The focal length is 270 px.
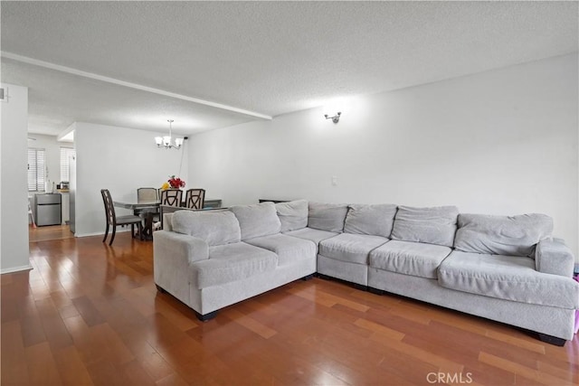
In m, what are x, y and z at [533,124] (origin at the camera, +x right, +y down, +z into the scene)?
(2.51, -0.71, 2.80)

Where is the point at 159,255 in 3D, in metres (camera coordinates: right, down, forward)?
(-1.36, 0.65, 2.84)

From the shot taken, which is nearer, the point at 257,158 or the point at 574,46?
the point at 574,46

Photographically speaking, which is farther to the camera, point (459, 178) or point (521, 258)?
point (459, 178)

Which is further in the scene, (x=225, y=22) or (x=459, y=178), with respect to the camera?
(x=459, y=178)

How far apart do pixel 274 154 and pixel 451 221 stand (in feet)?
10.6

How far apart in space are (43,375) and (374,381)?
197 centimetres

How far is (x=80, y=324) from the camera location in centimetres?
221

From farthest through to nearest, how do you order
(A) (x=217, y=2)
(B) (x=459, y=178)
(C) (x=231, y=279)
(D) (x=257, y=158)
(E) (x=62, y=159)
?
(E) (x=62, y=159)
(D) (x=257, y=158)
(B) (x=459, y=178)
(C) (x=231, y=279)
(A) (x=217, y=2)

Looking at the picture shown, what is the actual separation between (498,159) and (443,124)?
716mm

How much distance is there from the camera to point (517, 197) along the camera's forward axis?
9.50 ft

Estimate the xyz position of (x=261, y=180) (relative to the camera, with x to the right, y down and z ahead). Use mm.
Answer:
(-580, -258, 5527)

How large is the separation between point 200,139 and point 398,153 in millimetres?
5091

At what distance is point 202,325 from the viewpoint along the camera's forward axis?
87.6 inches

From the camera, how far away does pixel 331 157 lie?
440cm

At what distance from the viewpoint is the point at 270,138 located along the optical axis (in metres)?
5.33

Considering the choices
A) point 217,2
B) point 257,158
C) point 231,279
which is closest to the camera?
point 217,2

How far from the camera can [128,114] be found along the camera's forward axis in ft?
16.4

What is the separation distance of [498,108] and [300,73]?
7.27 ft

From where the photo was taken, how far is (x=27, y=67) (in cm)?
289

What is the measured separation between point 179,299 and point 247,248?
0.79 metres

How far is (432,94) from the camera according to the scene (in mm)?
3406

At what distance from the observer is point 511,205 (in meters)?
2.93
